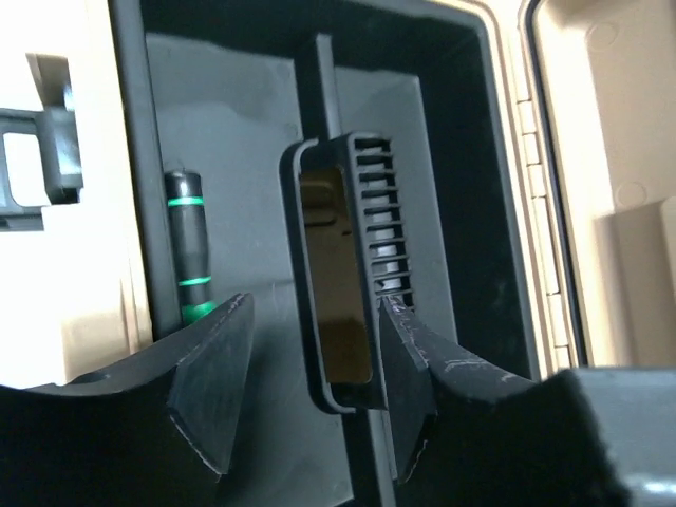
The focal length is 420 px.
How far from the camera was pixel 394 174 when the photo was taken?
193mm

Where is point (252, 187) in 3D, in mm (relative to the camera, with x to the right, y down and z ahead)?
(-39, -35, 210)

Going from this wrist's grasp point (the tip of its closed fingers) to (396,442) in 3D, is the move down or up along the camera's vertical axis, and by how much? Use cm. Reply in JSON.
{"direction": "down", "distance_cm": 3.2}

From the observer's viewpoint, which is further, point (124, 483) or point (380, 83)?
point (380, 83)

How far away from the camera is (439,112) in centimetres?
26.7

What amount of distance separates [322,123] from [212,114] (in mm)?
55

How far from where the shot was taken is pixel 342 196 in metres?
0.188

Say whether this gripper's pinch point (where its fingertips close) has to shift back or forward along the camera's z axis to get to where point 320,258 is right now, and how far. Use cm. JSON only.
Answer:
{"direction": "forward", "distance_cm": 5.6}

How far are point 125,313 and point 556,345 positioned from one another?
23.2 cm

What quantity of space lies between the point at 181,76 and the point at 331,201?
9.3cm

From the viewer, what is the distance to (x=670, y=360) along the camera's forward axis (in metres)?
0.231

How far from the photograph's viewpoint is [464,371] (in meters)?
0.079

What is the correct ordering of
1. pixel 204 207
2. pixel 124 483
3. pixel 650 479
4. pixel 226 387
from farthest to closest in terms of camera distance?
pixel 204 207 → pixel 226 387 → pixel 124 483 → pixel 650 479

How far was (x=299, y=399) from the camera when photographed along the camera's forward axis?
21.1cm

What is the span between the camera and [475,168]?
0.251 meters

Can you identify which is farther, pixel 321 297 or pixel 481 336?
pixel 481 336

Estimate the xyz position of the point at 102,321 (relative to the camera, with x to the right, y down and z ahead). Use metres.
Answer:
(-0.072, 0.020, 0.131)

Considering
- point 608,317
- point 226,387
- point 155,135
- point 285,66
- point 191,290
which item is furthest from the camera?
point 608,317

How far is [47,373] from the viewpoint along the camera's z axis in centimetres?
16.2

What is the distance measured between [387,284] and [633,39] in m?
0.205

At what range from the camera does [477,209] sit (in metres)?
0.252

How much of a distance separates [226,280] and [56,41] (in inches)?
4.38

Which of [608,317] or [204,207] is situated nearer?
[204,207]

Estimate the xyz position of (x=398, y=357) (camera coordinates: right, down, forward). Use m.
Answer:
(0.017, 0.025, 0.102)

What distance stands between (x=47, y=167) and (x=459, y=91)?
0.731 ft

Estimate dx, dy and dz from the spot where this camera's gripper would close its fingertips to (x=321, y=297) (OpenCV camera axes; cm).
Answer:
(0.1, 0.3, 5.7)

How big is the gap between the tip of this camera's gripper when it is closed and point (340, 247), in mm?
50
